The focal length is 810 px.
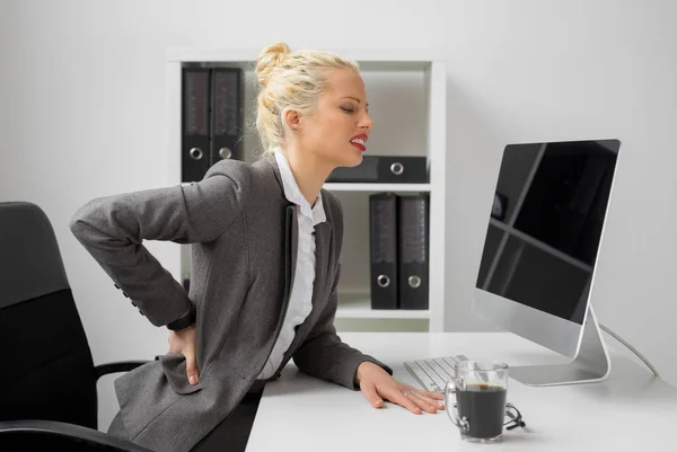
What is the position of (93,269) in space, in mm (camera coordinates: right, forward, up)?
(-859, 2838, -154)

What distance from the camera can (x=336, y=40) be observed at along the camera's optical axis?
2.78m

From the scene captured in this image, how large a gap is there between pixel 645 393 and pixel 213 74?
162 cm

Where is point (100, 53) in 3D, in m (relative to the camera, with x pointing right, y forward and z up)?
(-0.82, 2.81, 0.60)

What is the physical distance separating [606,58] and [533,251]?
147 cm

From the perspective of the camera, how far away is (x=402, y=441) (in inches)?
45.3

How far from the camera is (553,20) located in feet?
9.16

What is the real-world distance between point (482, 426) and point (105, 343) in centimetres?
200

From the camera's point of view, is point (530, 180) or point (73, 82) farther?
point (73, 82)

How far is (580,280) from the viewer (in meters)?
1.40

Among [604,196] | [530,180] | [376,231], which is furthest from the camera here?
[376,231]

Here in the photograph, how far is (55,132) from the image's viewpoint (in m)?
2.81

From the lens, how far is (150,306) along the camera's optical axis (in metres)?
1.46

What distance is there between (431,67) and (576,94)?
61 cm

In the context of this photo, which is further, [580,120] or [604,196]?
[580,120]

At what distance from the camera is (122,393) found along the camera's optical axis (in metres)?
1.56

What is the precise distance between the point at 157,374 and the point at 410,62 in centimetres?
139

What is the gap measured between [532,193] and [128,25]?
5.65 feet

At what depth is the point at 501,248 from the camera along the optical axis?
5.73 feet

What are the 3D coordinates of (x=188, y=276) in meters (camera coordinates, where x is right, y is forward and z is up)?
(-0.47, 2.53, -0.16)

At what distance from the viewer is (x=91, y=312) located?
2.84m

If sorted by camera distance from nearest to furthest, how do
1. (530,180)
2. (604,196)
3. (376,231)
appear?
(604,196)
(530,180)
(376,231)
